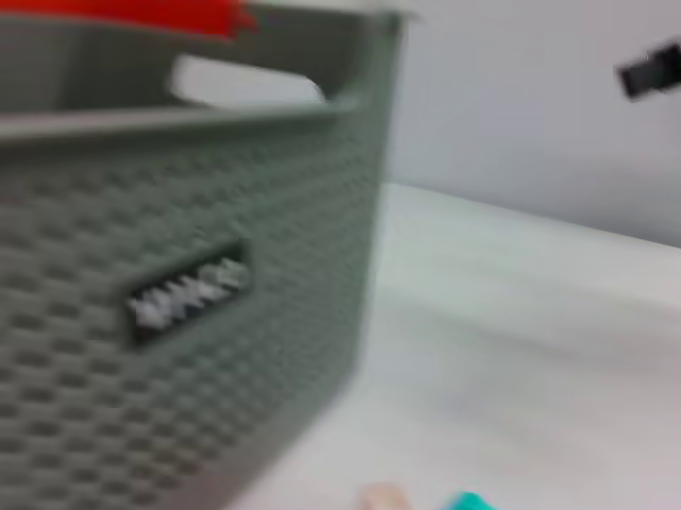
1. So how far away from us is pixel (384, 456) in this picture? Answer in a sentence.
The camera is separated from pixel (384, 456) by 31cm.
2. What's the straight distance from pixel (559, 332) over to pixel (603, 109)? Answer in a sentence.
The distance separating pixel (559, 332) and pixel (603, 109) is roughly 38cm.
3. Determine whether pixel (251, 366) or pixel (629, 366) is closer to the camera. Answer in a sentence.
In the depth comparison of pixel (251, 366) and pixel (629, 366), the closer one is pixel (251, 366).
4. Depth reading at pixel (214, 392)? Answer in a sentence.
The distance between the lens and pixel (214, 392) is 23cm.
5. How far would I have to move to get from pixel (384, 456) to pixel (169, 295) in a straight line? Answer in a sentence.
The vector from pixel (384, 456) to pixel (169, 295) has a length of 15cm.
